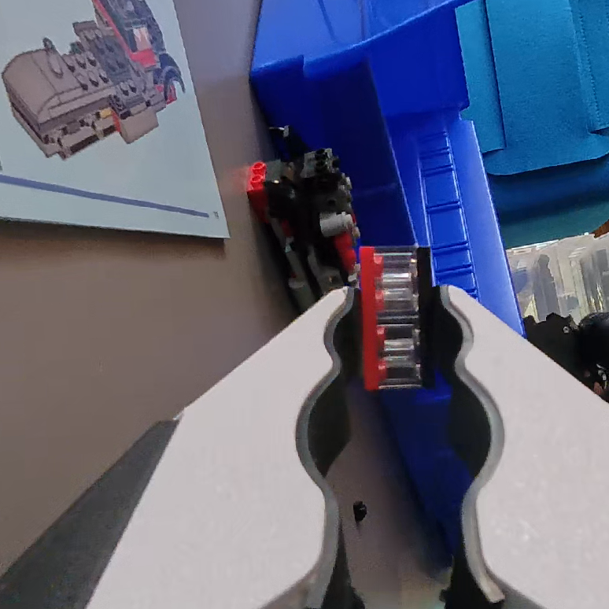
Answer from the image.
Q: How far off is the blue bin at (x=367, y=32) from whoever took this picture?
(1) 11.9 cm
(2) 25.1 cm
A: (2) 25.1 cm
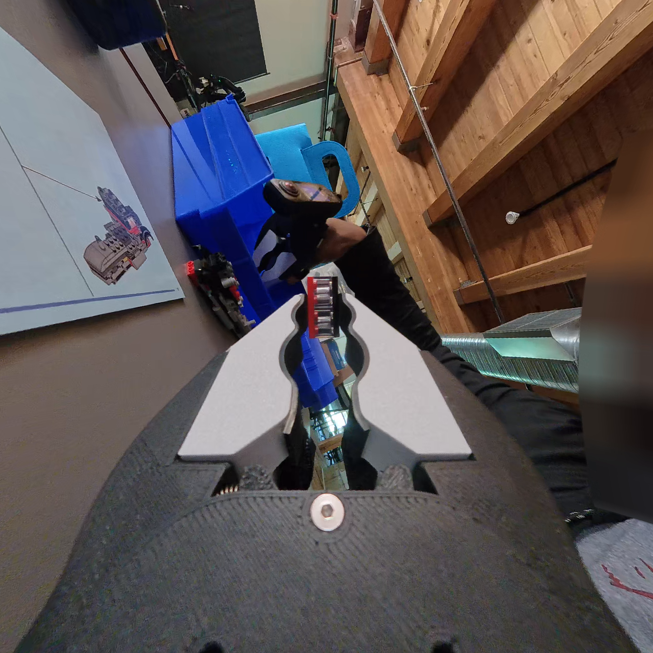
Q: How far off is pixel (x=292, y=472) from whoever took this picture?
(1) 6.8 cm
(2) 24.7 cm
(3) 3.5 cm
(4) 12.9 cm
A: (2) 24.7 cm
